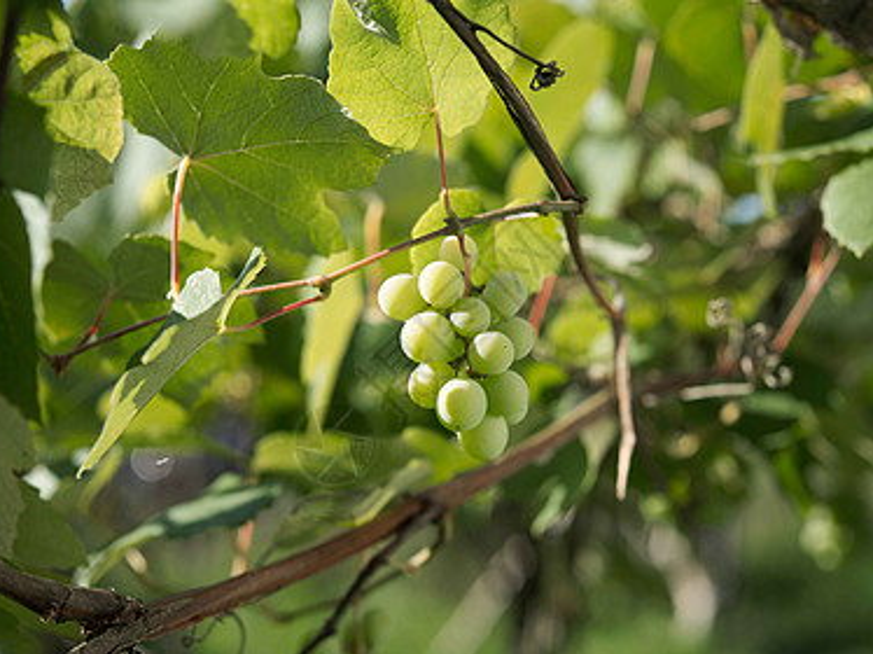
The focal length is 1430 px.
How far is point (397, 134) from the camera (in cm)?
54.7
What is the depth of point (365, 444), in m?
0.688
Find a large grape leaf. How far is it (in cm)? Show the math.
Position in the image: (248, 143)
Edges: (113, 54), (341, 237)
Span in the image = sqrt((341 - 113)^2 + (237 - 54)^2) = 292 px
Physical span: about 11.2 cm
Depth = focal length * physical span / span in the image = 1430 * 11.2 / 292 = 54.8 cm
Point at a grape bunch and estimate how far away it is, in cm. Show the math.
Position in the image: (463, 346)
Edges: (442, 241), (496, 456)
Span in the image = sqrt((496 - 442)^2 + (456 - 241)^2) = 222 px
Physical span: about 8.0 cm
Depth = focal length * physical span / span in the image = 1430 * 8.0 / 222 = 51.5 cm
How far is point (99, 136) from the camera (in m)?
0.509
